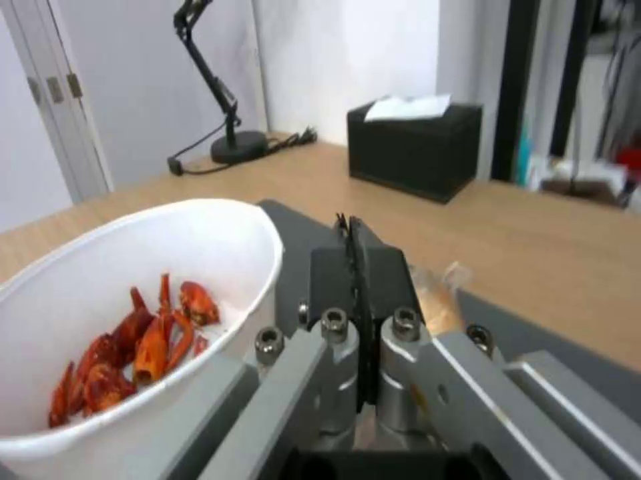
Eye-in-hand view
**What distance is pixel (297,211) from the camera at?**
55.2 cm

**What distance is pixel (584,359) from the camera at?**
27.2 cm

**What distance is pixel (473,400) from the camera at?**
6.6 cm

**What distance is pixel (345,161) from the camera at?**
70.3 cm

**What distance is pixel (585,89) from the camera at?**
133.0 cm

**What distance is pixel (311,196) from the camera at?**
58.6 cm

